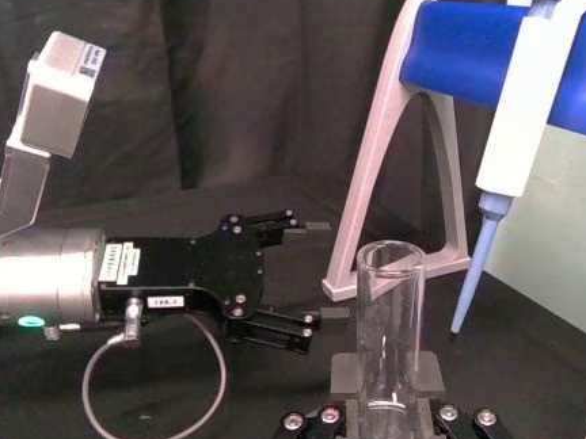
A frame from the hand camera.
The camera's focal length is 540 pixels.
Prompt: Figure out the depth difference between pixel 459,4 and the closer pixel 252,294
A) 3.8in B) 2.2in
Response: B) 2.2in

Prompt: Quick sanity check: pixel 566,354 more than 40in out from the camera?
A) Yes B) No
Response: B) No

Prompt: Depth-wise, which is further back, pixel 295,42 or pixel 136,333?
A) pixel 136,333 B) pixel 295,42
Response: B) pixel 295,42

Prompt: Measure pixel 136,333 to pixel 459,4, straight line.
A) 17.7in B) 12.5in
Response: B) 12.5in

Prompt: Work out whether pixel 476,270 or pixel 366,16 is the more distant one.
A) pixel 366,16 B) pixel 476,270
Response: A) pixel 366,16

